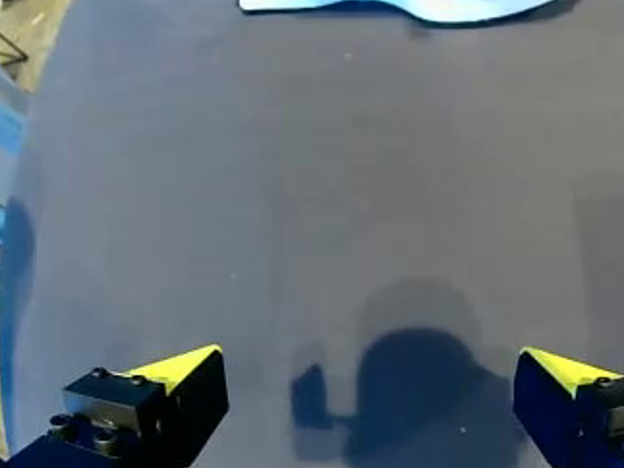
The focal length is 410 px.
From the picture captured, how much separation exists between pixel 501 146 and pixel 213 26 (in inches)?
9.98

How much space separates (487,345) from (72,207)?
33.3 centimetres

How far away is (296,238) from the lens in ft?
0.824

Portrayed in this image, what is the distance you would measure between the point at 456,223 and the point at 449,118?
69 mm

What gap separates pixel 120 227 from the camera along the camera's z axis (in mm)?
289

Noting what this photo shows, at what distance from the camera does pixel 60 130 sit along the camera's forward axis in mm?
335

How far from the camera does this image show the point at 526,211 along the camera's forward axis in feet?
0.716

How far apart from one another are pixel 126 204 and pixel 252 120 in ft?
0.385

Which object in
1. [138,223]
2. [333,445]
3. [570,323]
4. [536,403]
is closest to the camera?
[536,403]

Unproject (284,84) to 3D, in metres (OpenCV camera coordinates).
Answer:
(-0.021, -0.107, 0.278)

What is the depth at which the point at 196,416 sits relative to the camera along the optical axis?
0.095m

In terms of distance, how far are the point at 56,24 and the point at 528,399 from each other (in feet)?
8.018

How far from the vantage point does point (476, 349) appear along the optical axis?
8.31 inches

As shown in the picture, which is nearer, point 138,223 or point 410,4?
point 410,4

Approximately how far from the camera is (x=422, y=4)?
24.7 cm

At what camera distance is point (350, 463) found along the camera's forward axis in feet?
0.707

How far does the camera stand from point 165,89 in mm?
307

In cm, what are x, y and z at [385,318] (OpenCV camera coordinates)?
(4.1, 4.9, 22.8)

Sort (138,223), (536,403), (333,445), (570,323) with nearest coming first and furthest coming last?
(536,403), (570,323), (333,445), (138,223)

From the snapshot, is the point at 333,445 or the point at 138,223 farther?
the point at 138,223

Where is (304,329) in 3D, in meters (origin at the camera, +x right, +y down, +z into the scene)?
(-0.005, 0.057, 0.239)

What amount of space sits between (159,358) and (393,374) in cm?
15.7

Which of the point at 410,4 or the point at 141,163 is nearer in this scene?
the point at 410,4
